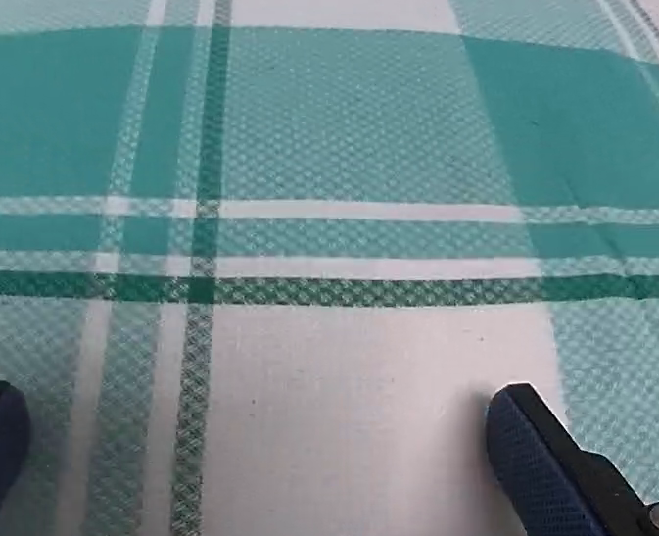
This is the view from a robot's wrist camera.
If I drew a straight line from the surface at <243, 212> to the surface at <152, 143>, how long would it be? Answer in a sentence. The 3D distance between the surface at <243, 212> and the surface at <152, 143> comes to 3.4 cm.
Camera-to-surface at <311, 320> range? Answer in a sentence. The camera sees the surface at <311, 320> at a depth of 13.0 cm.
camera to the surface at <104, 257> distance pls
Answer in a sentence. From the look of it, the surface at <104, 257> is 13.2 cm from the camera.
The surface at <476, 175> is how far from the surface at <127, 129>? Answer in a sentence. distance from the surface at <127, 129> to the surface at <476, 175> is roughly 9.5 cm
